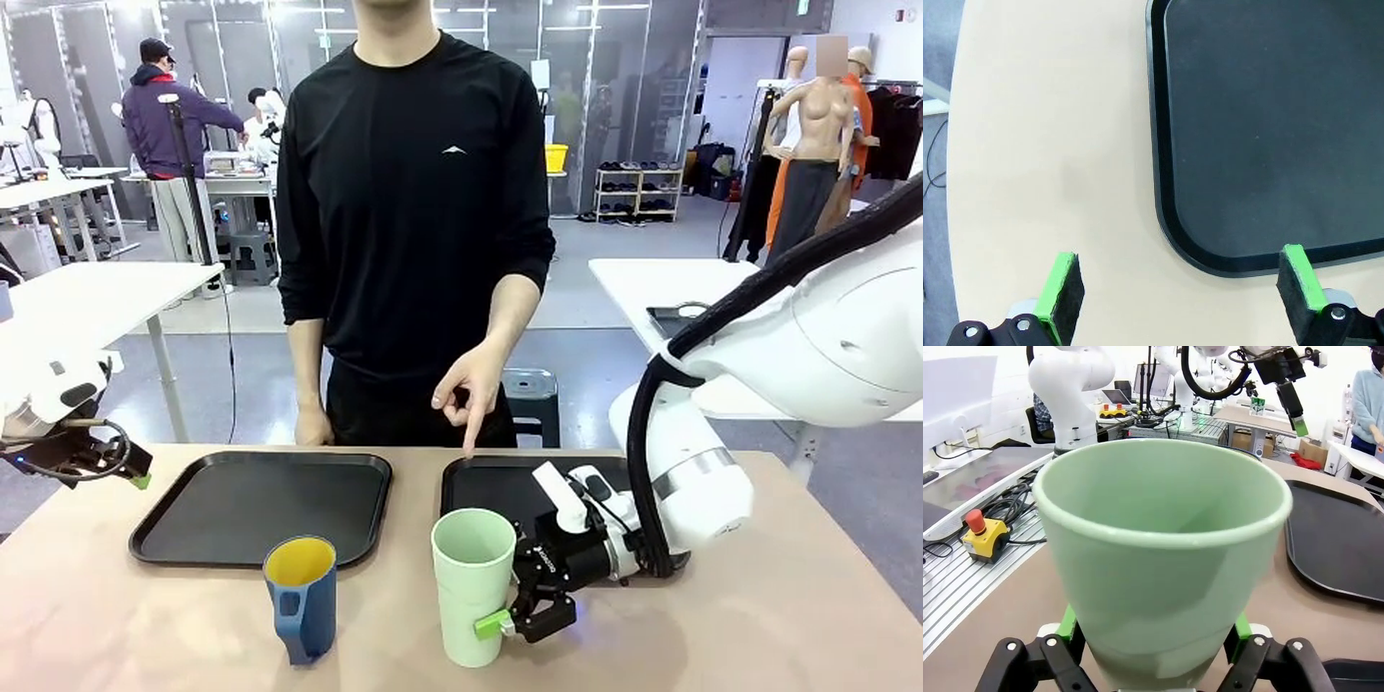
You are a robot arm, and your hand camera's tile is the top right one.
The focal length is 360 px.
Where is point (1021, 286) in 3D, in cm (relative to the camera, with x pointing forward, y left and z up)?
(27.1, 11.0, -9.4)

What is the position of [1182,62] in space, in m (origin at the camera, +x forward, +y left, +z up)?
(0.278, -0.022, 0.089)

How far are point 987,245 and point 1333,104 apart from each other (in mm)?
314

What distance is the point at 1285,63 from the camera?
0.273 m

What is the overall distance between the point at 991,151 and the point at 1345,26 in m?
0.336

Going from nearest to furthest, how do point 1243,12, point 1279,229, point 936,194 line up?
point 1279,229
point 1243,12
point 936,194

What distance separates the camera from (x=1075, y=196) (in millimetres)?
276

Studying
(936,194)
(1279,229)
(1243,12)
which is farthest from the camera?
(936,194)

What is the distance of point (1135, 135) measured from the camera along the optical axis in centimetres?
27.8

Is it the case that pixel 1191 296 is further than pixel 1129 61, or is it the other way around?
pixel 1129 61

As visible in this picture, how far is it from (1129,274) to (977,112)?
0.630ft

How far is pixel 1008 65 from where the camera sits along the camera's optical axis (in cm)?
29.2

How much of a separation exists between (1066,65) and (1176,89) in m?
0.097

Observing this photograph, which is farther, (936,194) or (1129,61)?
(936,194)

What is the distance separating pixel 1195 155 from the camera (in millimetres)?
270

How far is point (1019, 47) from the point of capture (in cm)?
29.3

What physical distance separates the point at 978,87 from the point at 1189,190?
0.684 ft

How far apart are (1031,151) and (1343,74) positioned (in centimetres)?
27.3

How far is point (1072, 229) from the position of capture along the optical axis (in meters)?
0.273

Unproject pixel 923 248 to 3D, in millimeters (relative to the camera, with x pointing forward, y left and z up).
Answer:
(1151, 887, -294)

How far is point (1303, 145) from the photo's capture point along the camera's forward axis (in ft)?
0.871

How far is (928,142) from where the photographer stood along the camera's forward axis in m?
1.194

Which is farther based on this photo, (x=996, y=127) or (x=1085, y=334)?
(x=996, y=127)
